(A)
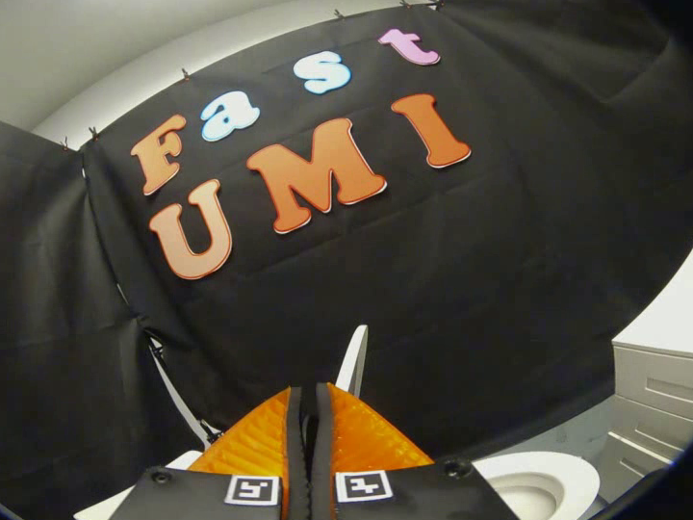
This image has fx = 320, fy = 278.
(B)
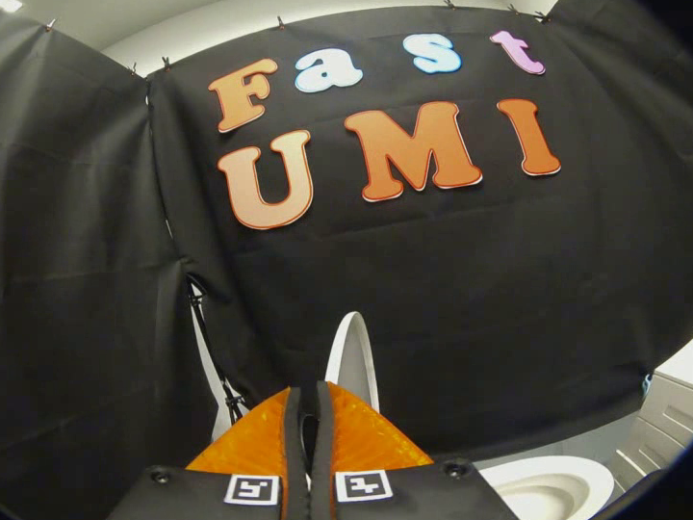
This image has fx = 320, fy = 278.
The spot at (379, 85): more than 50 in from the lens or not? No.
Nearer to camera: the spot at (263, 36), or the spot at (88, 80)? The spot at (88, 80).
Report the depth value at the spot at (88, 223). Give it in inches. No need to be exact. 26 in.
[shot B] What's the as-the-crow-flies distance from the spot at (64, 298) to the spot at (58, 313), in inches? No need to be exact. 2 in.
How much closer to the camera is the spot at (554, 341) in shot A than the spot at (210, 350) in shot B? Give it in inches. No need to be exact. 9 in.
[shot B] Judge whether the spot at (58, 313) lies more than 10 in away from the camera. Yes.
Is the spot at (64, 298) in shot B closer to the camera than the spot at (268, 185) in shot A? Yes.
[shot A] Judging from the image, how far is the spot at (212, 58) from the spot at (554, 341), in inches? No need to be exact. 77 in.
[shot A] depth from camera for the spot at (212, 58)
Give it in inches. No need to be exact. 44 in.
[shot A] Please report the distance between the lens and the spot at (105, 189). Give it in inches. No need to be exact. 40 in.
